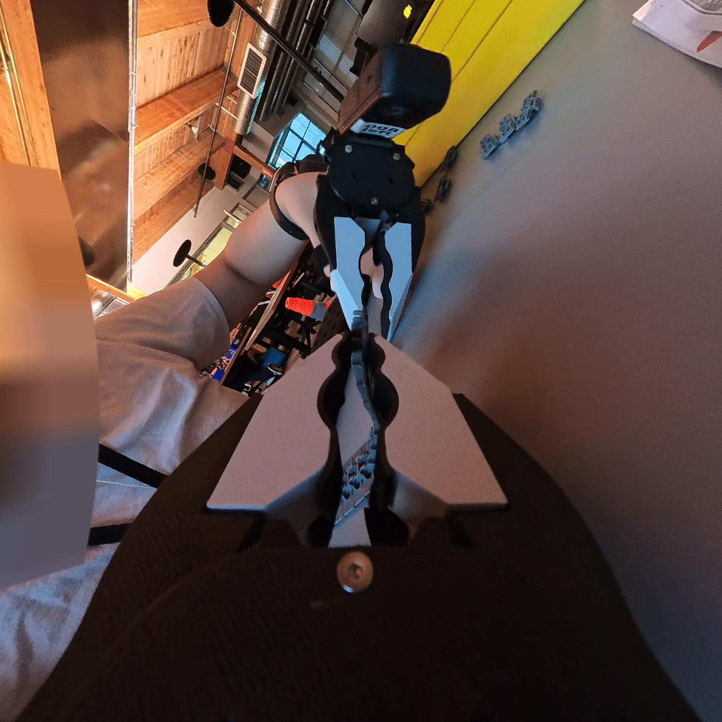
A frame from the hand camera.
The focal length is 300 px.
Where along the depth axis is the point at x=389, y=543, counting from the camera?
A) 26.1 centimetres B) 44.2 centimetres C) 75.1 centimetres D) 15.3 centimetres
D

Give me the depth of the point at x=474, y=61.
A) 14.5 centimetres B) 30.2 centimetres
B

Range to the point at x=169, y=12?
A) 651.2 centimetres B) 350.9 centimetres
B

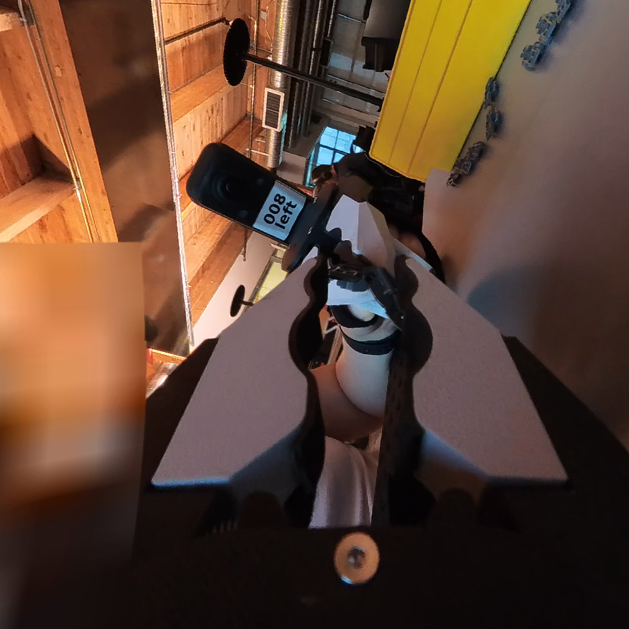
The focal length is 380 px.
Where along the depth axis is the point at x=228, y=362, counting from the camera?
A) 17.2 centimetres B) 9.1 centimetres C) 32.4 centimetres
B

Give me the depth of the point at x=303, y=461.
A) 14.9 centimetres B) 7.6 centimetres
B

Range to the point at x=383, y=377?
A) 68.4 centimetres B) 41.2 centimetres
B

